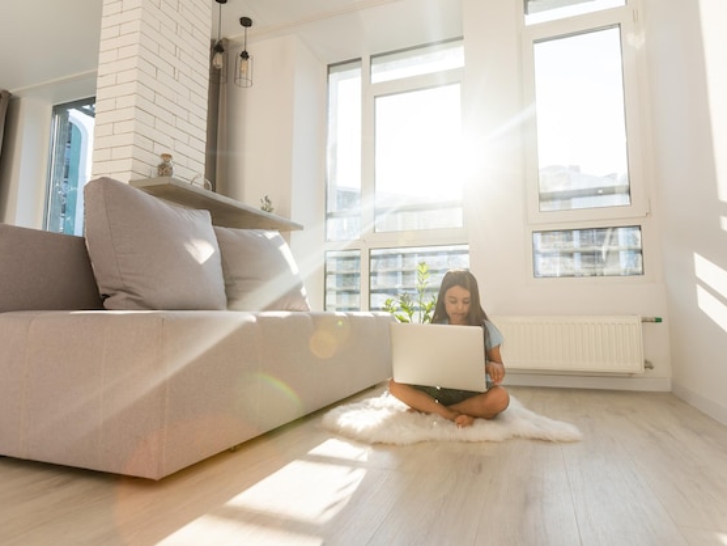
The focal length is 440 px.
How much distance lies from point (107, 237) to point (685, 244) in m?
2.75

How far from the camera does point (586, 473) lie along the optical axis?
125 cm

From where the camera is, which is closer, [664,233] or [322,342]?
[322,342]

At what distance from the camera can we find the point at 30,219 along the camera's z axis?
4.80m

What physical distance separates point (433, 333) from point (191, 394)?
88 cm

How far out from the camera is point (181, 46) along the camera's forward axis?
2.95m

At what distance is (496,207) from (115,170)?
2492 millimetres

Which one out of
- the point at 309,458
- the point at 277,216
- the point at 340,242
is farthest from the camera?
the point at 340,242

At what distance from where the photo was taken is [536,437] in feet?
5.28

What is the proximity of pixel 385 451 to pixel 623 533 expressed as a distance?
0.75m

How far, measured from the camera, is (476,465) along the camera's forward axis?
1.32 metres

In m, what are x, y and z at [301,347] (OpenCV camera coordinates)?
(-0.25, 0.31, 1.81)

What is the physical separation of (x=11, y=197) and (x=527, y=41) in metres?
5.22

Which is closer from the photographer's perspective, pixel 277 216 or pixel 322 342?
pixel 322 342

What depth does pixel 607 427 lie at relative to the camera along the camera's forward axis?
1.82 m

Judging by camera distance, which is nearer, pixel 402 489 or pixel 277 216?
pixel 402 489

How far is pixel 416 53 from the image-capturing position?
13.2 feet

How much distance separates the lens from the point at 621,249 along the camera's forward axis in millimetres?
2945

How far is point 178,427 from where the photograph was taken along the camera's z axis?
3.87 feet

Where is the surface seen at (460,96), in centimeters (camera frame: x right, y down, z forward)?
(85, -153, 378)

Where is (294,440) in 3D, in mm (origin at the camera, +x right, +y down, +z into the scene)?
(-250, 613, 1619)

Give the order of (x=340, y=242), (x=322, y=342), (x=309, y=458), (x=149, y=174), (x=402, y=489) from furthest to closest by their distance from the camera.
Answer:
(x=340, y=242) > (x=149, y=174) > (x=322, y=342) > (x=309, y=458) > (x=402, y=489)

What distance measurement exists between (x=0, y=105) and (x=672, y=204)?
6230 mm
